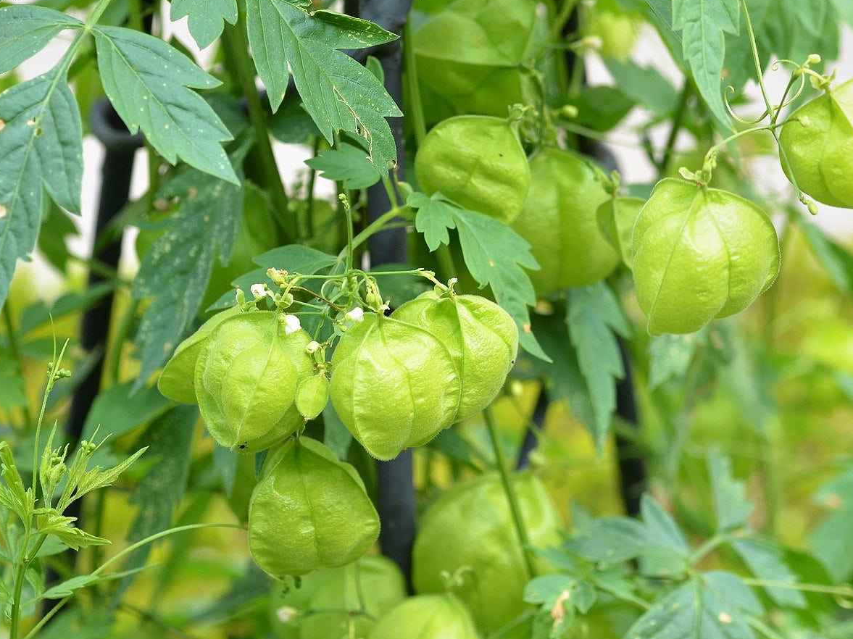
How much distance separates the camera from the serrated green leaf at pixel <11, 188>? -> ~31.4cm.
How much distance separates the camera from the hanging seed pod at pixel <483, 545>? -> ~39.7cm.
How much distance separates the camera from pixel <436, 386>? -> ~30.9cm.
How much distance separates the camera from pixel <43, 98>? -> ~31.9cm.
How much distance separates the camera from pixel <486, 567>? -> ~39.8cm.
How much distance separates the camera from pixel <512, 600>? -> ~40.3cm.
